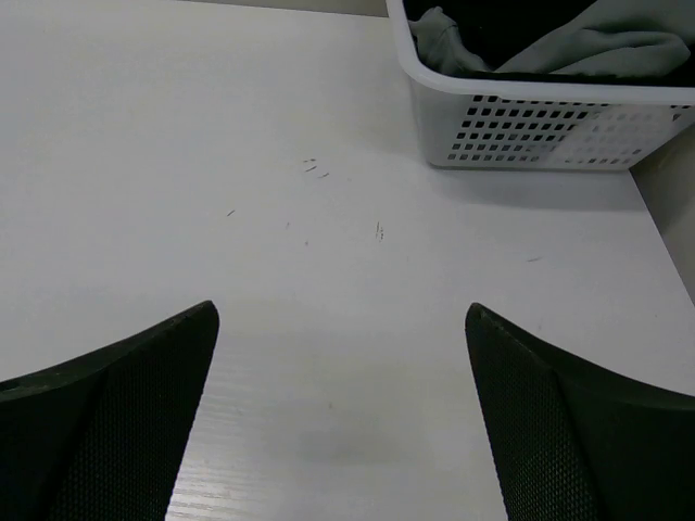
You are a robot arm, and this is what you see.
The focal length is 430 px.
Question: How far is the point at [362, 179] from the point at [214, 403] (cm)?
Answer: Approx. 20.7cm.

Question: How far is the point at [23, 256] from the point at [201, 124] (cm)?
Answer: Approx. 17.9cm.

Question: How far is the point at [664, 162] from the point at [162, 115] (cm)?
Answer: Approx. 46.2cm.

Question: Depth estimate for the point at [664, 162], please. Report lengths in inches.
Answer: Approx. 15.0in.

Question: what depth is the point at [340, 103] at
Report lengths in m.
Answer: Approx. 0.420m.

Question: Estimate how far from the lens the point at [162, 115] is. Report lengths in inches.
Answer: Approx. 15.5in.

